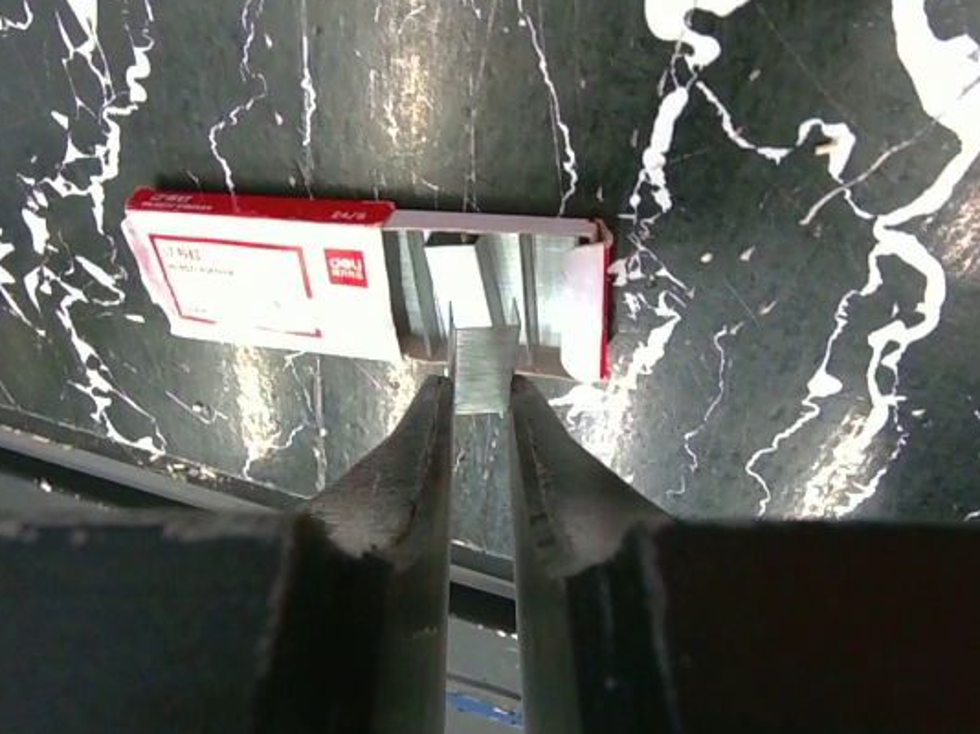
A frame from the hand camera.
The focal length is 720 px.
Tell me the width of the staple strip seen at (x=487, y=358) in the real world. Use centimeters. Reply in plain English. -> Width-wise, the staple strip seen at (x=487, y=358) comes in at 1.2 centimeters.
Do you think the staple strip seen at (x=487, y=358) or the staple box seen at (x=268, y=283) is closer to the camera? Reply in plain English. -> The staple strip seen at (x=487, y=358) and the staple box seen at (x=268, y=283) differ in depth, and the closer of them is the staple strip.
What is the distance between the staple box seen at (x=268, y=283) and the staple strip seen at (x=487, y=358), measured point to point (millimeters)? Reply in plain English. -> The actual distance between the staple box seen at (x=268, y=283) and the staple strip seen at (x=487, y=358) is close to 62 millimeters.
